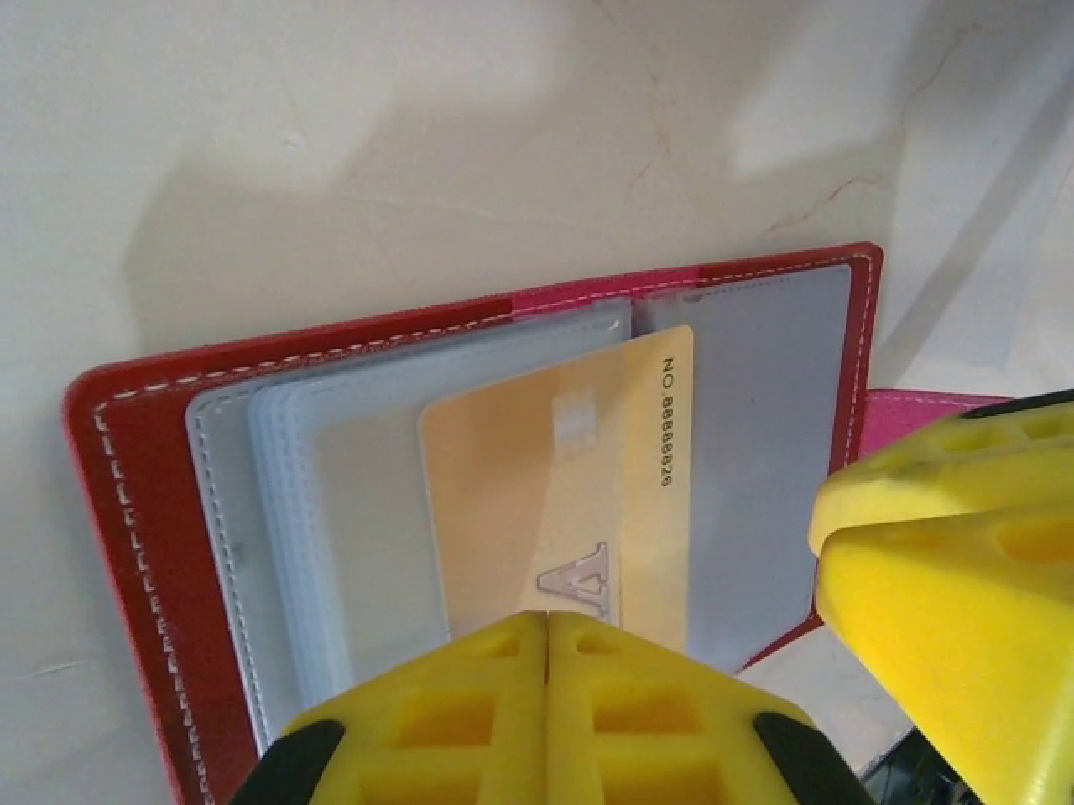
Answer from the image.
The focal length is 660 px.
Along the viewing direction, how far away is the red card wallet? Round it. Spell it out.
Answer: Seven centimetres.
